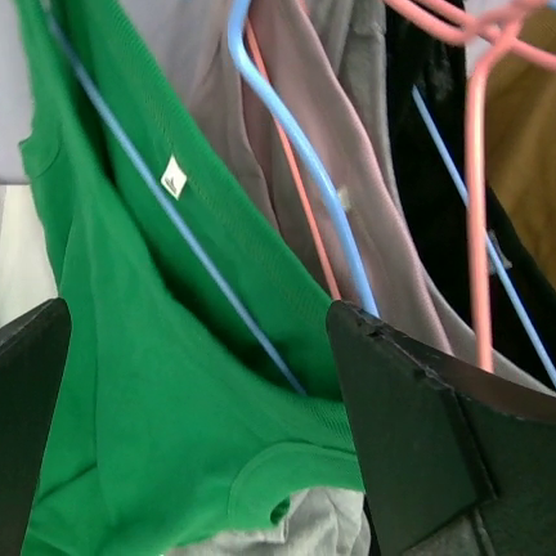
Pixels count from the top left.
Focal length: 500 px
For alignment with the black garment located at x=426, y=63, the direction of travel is right.
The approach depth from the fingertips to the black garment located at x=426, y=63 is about 17.2 cm.
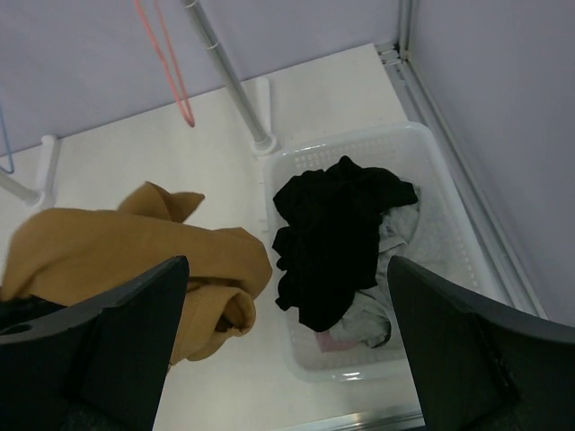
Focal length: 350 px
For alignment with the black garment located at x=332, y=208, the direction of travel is right.
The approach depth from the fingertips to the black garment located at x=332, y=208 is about 20.9 cm.
